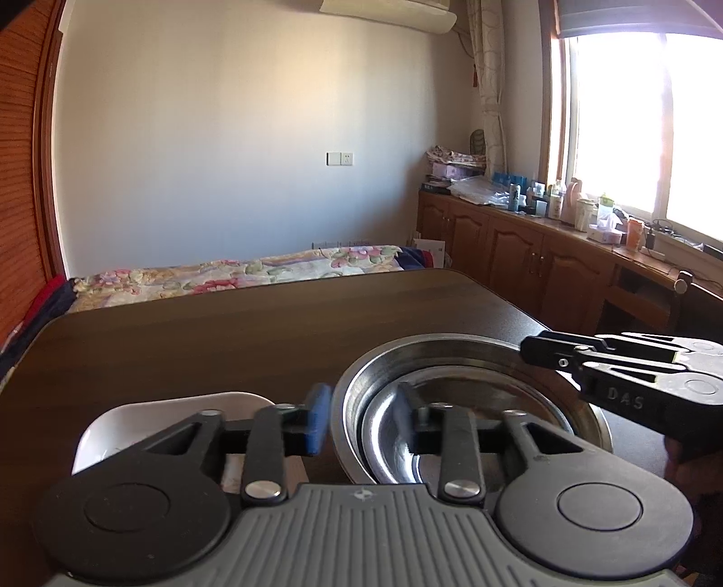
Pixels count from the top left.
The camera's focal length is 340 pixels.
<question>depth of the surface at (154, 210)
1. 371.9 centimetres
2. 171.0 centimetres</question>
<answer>2</answer>
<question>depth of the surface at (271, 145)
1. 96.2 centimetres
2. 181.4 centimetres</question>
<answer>2</answer>
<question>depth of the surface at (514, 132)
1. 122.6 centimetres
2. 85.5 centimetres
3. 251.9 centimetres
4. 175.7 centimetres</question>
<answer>4</answer>
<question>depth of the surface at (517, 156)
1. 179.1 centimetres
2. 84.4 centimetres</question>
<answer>1</answer>
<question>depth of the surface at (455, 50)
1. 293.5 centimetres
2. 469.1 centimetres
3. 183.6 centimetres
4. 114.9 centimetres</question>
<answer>3</answer>
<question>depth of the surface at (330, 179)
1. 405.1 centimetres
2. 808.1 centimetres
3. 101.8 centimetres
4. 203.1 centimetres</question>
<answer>4</answer>
